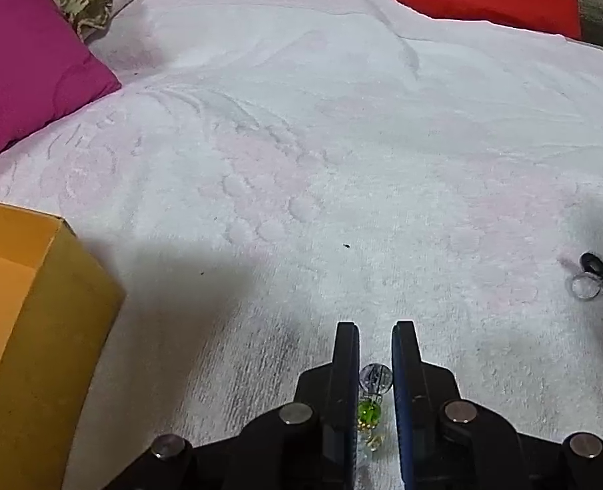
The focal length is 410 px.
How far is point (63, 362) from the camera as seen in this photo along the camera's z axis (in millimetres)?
162

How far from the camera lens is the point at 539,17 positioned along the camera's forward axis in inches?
22.92

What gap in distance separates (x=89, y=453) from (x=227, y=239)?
145 millimetres

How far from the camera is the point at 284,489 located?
6.5 cm

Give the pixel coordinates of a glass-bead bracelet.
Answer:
[371, 405]

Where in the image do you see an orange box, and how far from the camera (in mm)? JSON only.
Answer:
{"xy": [56, 279], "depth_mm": 158}

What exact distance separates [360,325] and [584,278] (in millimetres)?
134

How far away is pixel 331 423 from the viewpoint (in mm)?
78

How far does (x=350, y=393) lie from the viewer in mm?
88

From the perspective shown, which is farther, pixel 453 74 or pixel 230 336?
pixel 453 74

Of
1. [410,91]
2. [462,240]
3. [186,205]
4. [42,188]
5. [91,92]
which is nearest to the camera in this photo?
[462,240]

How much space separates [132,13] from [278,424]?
598mm

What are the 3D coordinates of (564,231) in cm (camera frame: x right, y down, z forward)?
(16.3, -0.7, 21.9)

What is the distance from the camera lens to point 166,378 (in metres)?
0.183

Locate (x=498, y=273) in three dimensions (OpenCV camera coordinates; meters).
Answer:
(0.109, 0.017, 0.210)

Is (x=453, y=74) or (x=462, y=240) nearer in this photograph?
(x=462, y=240)

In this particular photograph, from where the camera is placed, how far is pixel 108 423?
168 millimetres

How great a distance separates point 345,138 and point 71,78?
0.337 metres

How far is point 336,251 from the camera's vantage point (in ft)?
0.771
